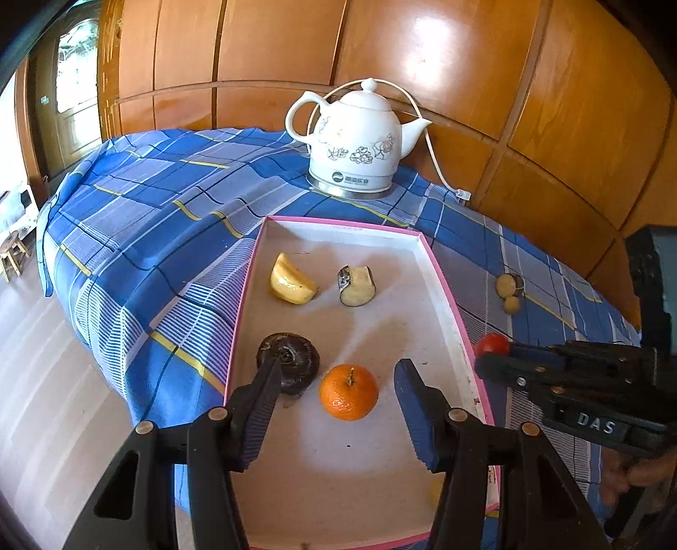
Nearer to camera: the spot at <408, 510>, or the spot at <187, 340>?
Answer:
The spot at <408, 510>, it seems.
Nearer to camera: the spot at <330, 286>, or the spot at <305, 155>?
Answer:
The spot at <330, 286>, it seems.
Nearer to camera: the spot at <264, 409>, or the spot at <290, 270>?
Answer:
The spot at <264, 409>, it seems.
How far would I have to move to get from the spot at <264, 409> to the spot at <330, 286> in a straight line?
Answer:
Somewhere around 0.176 meters.
